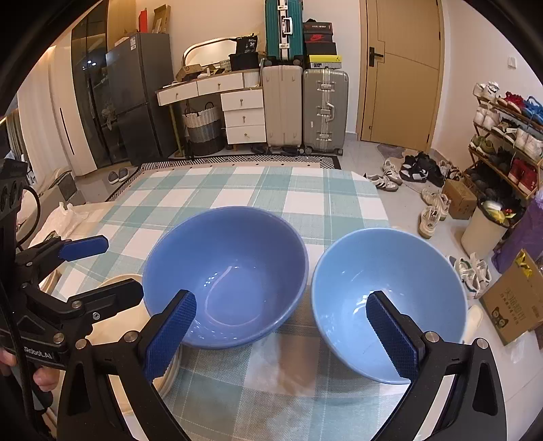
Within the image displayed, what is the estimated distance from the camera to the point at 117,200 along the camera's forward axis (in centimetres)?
51.2

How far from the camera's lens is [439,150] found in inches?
74.28

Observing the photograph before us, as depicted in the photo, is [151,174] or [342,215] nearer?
[342,215]

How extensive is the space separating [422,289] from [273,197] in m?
0.358

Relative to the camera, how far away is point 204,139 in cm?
184.2

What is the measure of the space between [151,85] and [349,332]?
2.476m

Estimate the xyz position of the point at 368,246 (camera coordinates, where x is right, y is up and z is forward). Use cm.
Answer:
(11.2, -1.6, 24.6)

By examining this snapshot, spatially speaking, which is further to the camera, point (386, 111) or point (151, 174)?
point (386, 111)

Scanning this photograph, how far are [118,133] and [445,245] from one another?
11.369ft

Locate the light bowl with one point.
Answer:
(392, 295)

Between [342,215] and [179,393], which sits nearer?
[179,393]

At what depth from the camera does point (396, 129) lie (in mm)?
1958

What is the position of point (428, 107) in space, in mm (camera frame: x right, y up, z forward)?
(1755, 1506, 1636)

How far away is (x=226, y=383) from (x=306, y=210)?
351 mm

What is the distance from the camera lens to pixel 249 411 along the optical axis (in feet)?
0.559

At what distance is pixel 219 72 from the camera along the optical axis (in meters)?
1.410

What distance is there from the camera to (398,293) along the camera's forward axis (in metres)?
0.243

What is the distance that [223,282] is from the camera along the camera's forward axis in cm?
28.2
